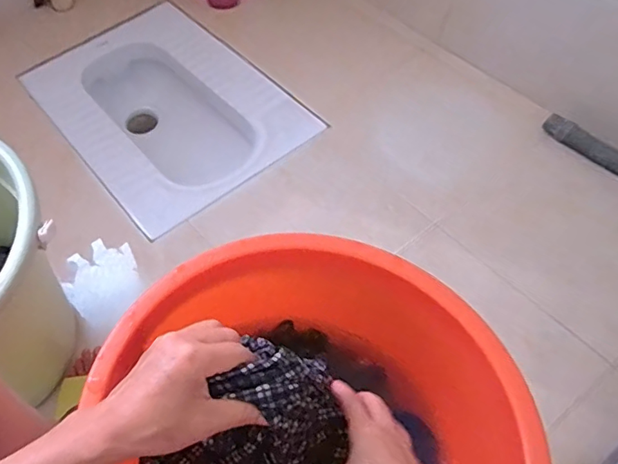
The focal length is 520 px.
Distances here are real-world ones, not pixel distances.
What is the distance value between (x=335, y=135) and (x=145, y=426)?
0.852 metres

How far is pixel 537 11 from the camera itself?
42.79 inches

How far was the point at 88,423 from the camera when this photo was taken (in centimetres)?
28.9

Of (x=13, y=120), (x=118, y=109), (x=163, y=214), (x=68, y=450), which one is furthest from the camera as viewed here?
(x=118, y=109)

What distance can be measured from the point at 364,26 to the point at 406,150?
356 millimetres

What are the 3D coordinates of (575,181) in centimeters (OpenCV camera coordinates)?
(49.3, -9.1, 111.5)

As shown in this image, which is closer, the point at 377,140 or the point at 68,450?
the point at 68,450

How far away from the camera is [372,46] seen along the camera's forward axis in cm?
127.2

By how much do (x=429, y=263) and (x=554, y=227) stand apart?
0.285 m

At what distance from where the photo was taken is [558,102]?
1105 mm

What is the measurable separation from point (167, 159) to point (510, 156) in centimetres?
76.4

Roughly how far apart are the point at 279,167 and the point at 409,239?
277 mm

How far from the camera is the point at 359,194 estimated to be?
992 millimetres

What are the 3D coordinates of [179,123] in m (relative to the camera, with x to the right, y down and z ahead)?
(-0.336, -0.272, 1.288)

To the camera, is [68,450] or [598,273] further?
[598,273]

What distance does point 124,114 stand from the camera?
1.266 meters

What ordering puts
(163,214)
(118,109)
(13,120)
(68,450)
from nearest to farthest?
(68,450) → (163,214) → (13,120) → (118,109)

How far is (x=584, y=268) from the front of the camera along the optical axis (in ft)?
3.257

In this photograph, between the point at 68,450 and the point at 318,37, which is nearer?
the point at 68,450

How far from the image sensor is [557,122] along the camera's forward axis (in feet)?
3.672

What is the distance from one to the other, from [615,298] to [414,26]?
26.82 inches

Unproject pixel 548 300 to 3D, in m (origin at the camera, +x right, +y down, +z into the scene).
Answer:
(0.376, 0.116, 0.921)

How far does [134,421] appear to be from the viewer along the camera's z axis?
288mm
